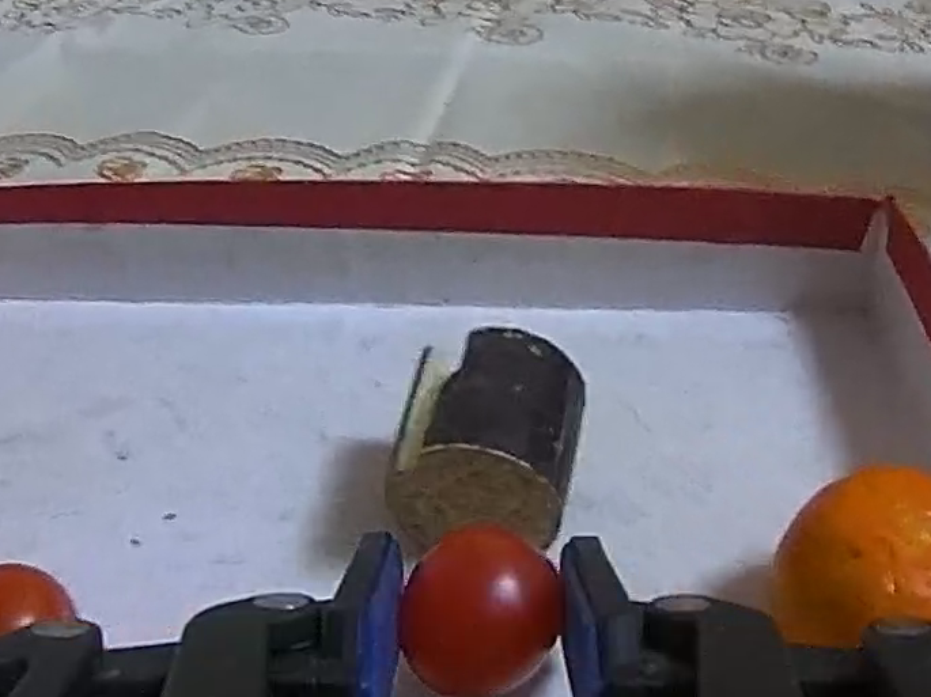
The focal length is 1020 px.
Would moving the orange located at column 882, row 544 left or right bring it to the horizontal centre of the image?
Left.

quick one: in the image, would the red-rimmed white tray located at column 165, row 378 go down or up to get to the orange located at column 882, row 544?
Down.

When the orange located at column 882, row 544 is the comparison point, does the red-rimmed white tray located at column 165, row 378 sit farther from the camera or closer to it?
Farther.

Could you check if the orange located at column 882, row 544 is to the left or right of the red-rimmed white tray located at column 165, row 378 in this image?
Right.

